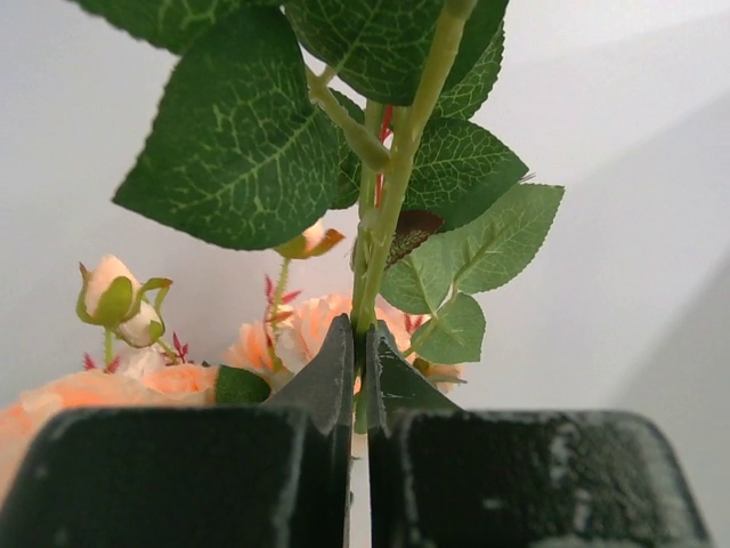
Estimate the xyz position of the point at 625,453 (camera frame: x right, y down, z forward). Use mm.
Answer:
(19, 13, 32)

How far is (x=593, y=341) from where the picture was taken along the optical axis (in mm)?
461

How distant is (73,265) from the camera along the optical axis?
0.957 ft

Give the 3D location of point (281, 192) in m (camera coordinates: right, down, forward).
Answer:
(-0.017, -0.017, 0.087)

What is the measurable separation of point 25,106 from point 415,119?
11.48 inches

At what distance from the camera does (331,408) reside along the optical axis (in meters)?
0.078

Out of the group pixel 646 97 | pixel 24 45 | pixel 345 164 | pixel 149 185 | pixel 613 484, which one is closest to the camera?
pixel 613 484

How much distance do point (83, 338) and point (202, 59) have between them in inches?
11.59

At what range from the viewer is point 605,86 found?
15.91 inches

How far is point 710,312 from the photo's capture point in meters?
0.520

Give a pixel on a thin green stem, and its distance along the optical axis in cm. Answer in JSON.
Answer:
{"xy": [394, 206], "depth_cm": 11.3}

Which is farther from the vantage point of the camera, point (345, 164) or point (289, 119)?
point (345, 164)

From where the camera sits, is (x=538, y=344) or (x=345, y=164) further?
(x=538, y=344)

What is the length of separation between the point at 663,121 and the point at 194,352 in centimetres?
48.2

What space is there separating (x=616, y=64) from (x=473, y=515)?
48.2cm

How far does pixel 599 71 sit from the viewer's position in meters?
0.399

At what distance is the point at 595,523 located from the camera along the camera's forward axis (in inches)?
1.17

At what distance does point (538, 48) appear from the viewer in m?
0.374
